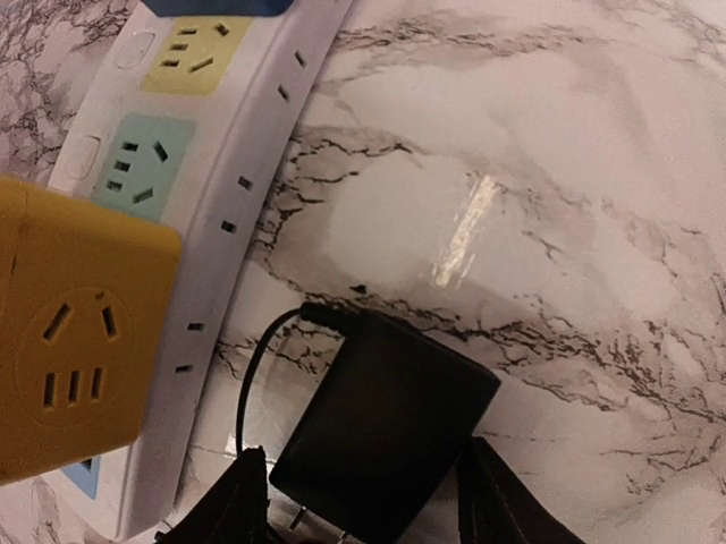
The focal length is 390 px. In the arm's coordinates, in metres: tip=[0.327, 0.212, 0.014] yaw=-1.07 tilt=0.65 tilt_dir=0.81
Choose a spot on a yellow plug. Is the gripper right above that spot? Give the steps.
Yellow plug: pixel (86, 269)
Where the gripper would land: (358, 467)
Gap right in the picture: about -0.039 m
Gap up in the picture: about 0.047 m
Picture right, in the arm's axes = (cos(yaw), sin(yaw)) = (cos(-1.07), sin(-1.07)) = (0.480, -0.877)
Picture up, in the arm's axes = (-sin(yaw), cos(yaw)) = (0.877, 0.480)
Move = gap right * picture right + gap up * picture up = -0.039 * (0.480, -0.877) + 0.047 * (0.877, 0.480) = (0.022, 0.057) m
New position = tip + move = (0.327, 0.212) + (0.022, 0.057) = (0.349, 0.269) m
Length of the move = sqrt(0.022^2 + 0.057^2) = 0.061 m
Lined up (within 0.02 m)? 0.061 >= 0.02, so no
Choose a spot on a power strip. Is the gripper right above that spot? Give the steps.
Power strip: pixel (183, 127)
Where the gripper would land: (358, 467)
Gap right in the picture: about -0.042 m
Gap up in the picture: about 0.090 m
Picture right, in the arm's axes = (cos(yaw), sin(yaw)) = (cos(-1.07), sin(-1.07)) = (0.480, -0.877)
Picture up, in the arm's axes = (-sin(yaw), cos(yaw)) = (0.877, 0.480)
Move = gap right * picture right + gap up * picture up = -0.042 * (0.480, -0.877) + 0.090 * (0.877, 0.480) = (0.059, 0.080) m
New position = tip + move = (0.327, 0.212) + (0.059, 0.080) = (0.386, 0.292) m
Length of the move = sqrt(0.059^2 + 0.080^2) = 0.099 m
Lined up (within 0.02 m)? 0.099 >= 0.02, so no
